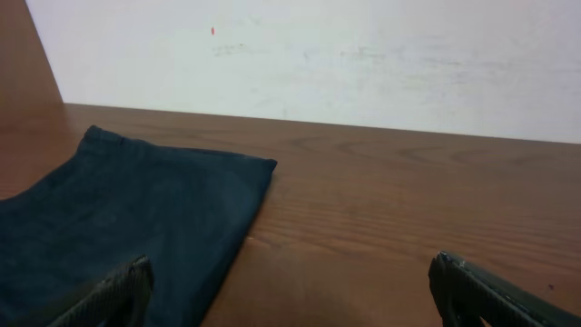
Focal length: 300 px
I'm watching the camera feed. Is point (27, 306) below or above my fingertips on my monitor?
below
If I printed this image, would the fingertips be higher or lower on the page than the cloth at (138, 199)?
lower
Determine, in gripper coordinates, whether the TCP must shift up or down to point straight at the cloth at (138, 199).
down
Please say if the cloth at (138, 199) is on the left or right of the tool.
left
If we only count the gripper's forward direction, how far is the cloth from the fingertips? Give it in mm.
205
